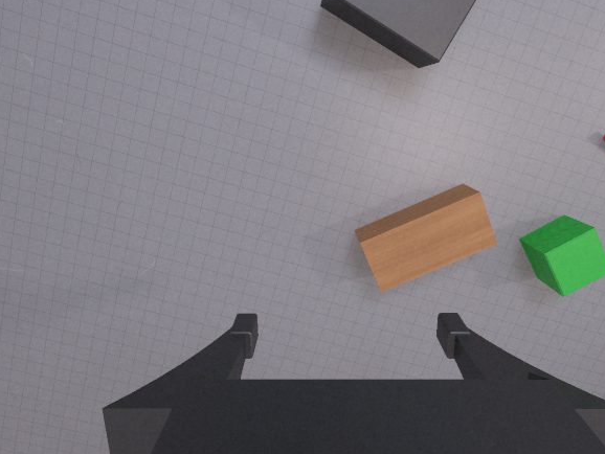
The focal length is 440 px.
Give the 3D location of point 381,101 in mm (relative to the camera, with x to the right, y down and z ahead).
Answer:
(45, -71, 250)

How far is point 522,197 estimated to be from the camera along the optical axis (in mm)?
265

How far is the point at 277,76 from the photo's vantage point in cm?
24.5

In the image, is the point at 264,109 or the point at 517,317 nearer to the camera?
the point at 264,109

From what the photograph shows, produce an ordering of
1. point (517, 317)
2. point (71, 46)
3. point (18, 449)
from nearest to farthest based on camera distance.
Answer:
point (71, 46), point (517, 317), point (18, 449)

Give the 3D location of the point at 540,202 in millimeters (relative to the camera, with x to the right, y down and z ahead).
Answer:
(147, -15, 266)

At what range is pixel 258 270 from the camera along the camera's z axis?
0.908 ft

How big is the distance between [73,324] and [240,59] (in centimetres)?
19.6

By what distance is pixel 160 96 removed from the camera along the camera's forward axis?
0.248 metres

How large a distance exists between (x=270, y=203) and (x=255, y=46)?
0.088 metres

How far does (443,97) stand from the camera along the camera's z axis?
0.249 meters

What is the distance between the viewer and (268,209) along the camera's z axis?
0.873 ft

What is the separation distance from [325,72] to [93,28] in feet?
0.413

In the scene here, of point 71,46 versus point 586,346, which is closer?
point 71,46

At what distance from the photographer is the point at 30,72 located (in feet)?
0.800

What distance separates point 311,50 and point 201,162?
89 millimetres

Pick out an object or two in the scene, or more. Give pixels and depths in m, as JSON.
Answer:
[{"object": "block", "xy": [426, 235], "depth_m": 0.244}]

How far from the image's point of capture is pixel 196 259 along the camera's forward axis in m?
0.274
